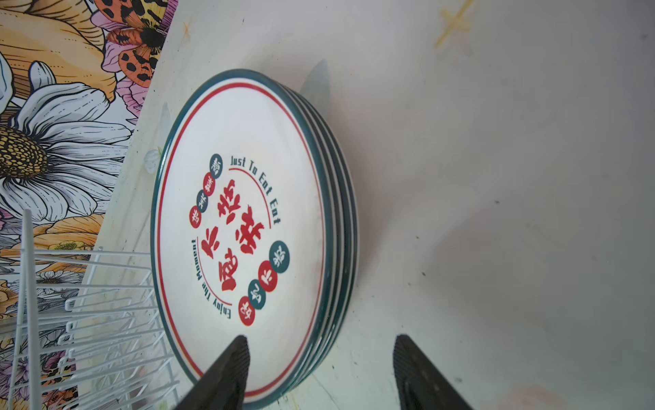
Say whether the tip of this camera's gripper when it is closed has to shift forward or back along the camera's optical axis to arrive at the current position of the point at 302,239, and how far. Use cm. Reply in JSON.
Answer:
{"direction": "forward", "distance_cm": 3.4}

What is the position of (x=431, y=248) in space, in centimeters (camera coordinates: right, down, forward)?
(5.4, 1.5, 11.3)

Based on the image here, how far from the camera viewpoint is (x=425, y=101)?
0.380 ft

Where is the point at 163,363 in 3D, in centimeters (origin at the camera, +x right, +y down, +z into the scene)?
(-20.7, 17.9, 30.0)

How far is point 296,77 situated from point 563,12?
0.457 ft

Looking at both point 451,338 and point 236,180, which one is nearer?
point 451,338

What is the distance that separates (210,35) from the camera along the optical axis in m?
0.242

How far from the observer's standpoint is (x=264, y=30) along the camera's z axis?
19.1cm

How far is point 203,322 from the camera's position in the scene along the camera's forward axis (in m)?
0.185

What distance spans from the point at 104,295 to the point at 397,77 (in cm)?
65.8

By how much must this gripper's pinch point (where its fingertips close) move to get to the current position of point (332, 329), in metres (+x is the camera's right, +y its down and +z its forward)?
(0.007, -0.001, 0.014)

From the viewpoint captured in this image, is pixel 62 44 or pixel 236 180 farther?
pixel 62 44

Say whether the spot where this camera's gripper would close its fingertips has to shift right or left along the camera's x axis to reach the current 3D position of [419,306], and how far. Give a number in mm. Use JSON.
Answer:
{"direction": "right", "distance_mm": 51}

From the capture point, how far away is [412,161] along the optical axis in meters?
0.119

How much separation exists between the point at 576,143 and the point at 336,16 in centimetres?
14.2

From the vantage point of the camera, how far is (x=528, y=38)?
93 mm

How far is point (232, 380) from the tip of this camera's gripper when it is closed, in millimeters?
34

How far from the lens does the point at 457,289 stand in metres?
0.106

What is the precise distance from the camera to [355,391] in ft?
0.445

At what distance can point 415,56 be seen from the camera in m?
0.119

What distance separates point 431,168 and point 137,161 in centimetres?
44.4

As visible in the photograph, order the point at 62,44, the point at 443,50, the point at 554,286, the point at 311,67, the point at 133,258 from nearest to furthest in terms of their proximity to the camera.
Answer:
the point at 554,286, the point at 443,50, the point at 311,67, the point at 62,44, the point at 133,258

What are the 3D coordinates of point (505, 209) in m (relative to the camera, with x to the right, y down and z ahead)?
(0.078, -0.003, 0.097)

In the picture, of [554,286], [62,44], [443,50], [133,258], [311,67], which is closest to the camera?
[554,286]

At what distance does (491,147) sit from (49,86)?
0.518 meters

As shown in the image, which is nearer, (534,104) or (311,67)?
(534,104)

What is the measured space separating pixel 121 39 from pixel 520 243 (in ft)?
1.581
